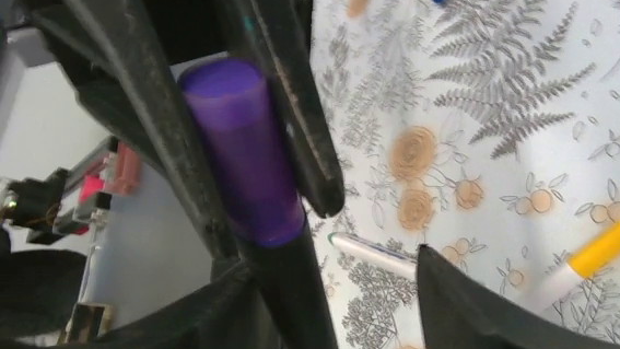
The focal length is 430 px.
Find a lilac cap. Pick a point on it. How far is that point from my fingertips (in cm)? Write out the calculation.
Where the fingertips would meet: at (346, 257), depth ≈ 14.9 cm
Lilac cap: at (224, 90), depth ≈ 7.4 cm
Ahead = object depth - fingertip depth = 7.4 - 14.9 = -7.5 cm
Right of the fingertips ≈ -2.0 cm
Down from the fingertips ≈ -3.8 cm
Total distance = sqrt(ahead^2 + right^2 + down^2) = sqrt((-7.5)^2 + (-2.0)^2 + (-3.8)^2) = 8.6 cm
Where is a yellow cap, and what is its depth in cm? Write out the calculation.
Pixel: (604, 248)
Opposite edges: (594, 238), (610, 259)
Size in pixels = sqrt((610 - 594)^2 + (259 - 238)^2) = 26 px
True size ≈ 1.1 cm
Depth = focal length * true size / size in pixels = 430 * 1.1 / 26 = 18.2 cm
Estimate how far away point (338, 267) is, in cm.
31.9
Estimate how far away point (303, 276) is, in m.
0.097
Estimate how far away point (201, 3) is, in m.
0.122
